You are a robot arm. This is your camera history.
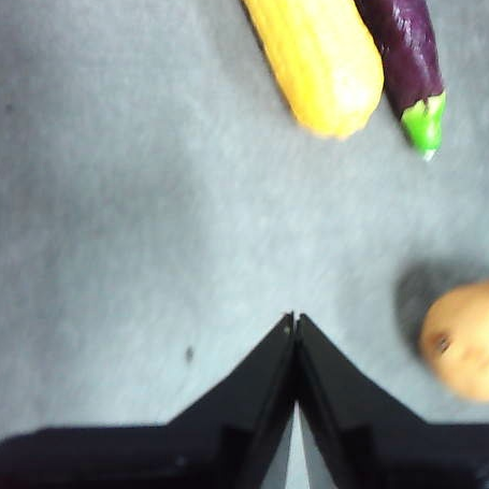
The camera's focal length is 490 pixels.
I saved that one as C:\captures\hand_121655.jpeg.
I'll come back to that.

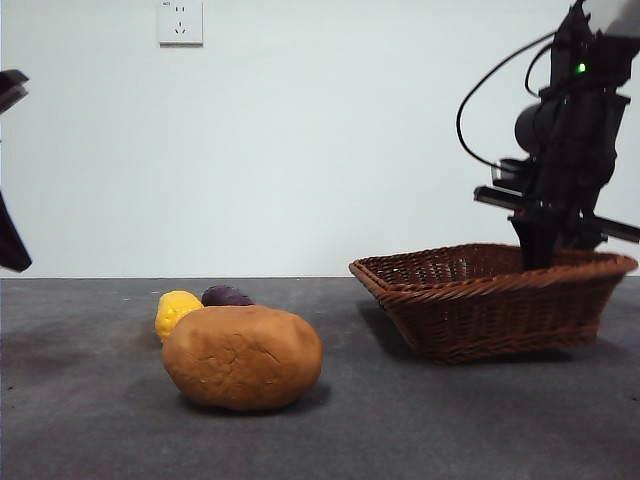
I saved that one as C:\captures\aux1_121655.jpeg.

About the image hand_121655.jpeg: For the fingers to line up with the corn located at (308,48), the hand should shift 0.6 centimeters right.
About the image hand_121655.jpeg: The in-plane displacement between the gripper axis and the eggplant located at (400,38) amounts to 5.2 centimeters right and 7.7 centimeters up.
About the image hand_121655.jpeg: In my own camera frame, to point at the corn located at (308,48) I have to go up.
